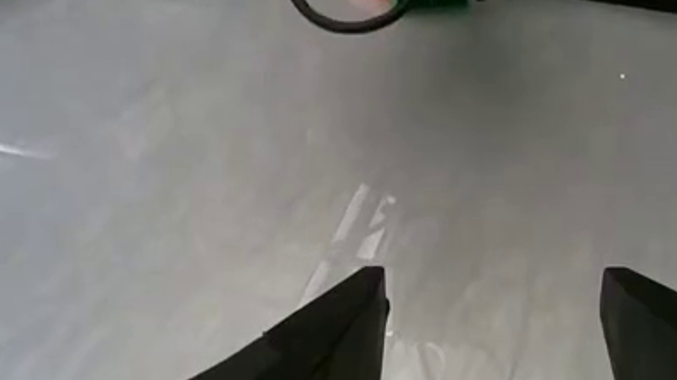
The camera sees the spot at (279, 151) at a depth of 33.7 cm.
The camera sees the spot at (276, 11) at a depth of 47.9 cm.
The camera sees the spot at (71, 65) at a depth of 42.1 cm.
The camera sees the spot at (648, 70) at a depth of 38.6 cm.
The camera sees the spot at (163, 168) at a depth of 33.0 cm.
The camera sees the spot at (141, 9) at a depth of 48.8 cm.
